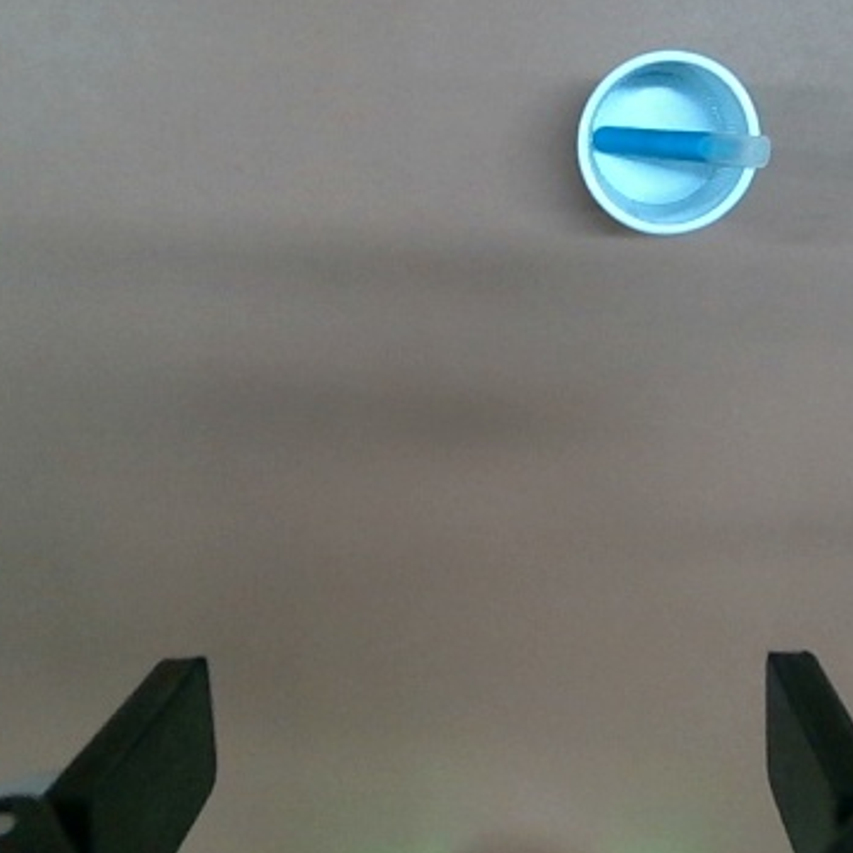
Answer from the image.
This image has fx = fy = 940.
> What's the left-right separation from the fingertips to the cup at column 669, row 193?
Right: 84 millimeters
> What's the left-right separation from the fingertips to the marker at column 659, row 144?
Right: 71 millimeters
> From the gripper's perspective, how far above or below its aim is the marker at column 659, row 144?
Up: 118 millimeters
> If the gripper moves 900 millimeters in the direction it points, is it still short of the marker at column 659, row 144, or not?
No
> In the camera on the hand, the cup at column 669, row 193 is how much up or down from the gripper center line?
Up: 94 millimeters
